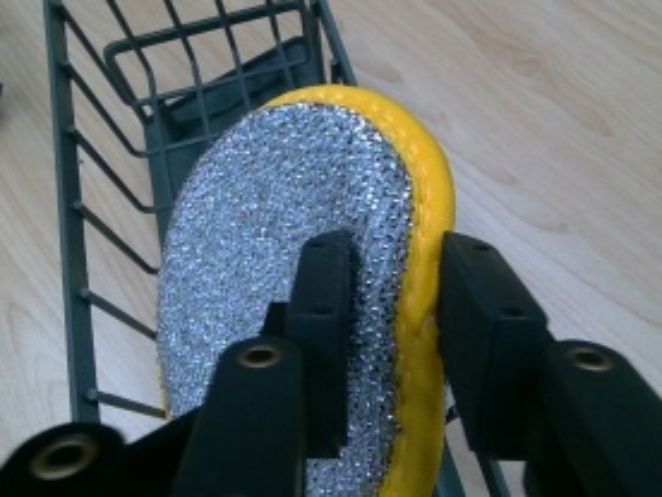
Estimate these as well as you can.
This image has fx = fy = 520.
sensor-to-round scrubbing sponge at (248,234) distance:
133 millimeters
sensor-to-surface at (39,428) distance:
223 millimeters
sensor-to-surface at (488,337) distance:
73 millimeters
